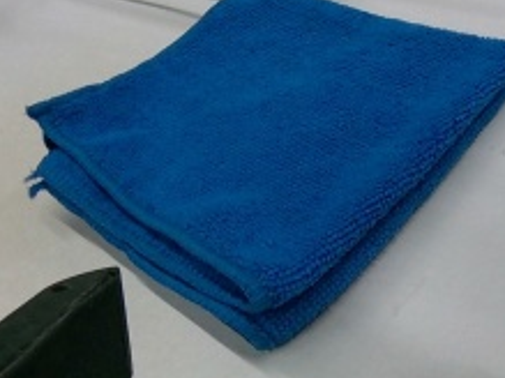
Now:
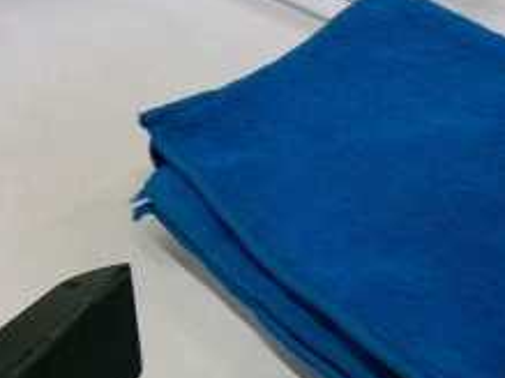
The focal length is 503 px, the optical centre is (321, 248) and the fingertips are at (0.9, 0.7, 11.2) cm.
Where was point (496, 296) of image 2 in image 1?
[315, 205]
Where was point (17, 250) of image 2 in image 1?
out of view
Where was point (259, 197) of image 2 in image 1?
[134, 163]
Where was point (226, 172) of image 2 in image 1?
[104, 146]
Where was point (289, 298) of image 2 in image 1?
[151, 235]
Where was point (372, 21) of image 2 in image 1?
[237, 11]
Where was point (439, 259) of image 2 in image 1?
[273, 186]
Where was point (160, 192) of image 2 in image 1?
[48, 169]
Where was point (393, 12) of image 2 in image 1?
[254, 1]
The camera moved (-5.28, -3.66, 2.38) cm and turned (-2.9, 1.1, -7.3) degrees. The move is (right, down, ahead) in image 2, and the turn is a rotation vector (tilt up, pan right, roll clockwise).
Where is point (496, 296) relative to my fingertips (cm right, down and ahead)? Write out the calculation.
In image 1: (315, 205)
Lens distortion: small
Without the rotation = (315, 205) rotated by (2.9, -1.1, 7.3) degrees = (312, 178)
Parallax in x = 312 - 496 = -184 px
Pixels from centre = 312 - 321 = -9 px
Depth = (focal length × move right - pixels from centre × move ahead) / parallax = (503 × (-5.28) - (-9) × 2.38) / (-184) = (-2655.84 - (-21.42)) / (-184) = -2634.42 / (-184) = 14.3 cm
Right of the camera = (x - centre x) × depth / focal length = (496 - 321) × 14.3 / 503 = 5.0 cm
Down from the camera = (y - centre y) × depth / focal length = (296 - 248) × 14.3 / 503 = 1.4 cm
Offset = (right, down, depth) - fingertips = (5.0, 1.4, 14.3) - (0.9, 0.7, 11.2) = (4.1, 0.7, 3.1) cm
Between the fingers? no
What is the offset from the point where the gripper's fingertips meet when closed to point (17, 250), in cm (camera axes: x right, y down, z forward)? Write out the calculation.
In image 1: out of view, so can't triangulate
Estimated depth ≈ 19.9 cm
Right of the camera ≈ -12.2 cm
Down from the camera ≈ 0.1 cm
Offset = (right, down, depth) - fingertips = (-12.2, 0.1, 19.9) - (0.9, 0.7, 11.2) = (-13.1, -0.6, 8.7) cm
Between the fingers? no
